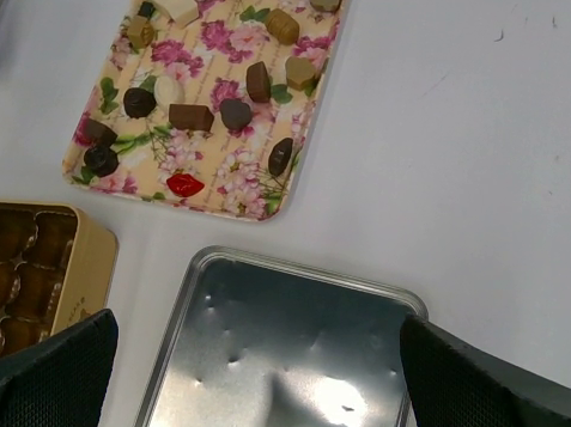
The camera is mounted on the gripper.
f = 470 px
How much does the wrist need to advance for the fingertips to be even with the floral tray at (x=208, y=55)?
~35.1 cm
Is the floral tray leftward or rightward of the gripper?
Left
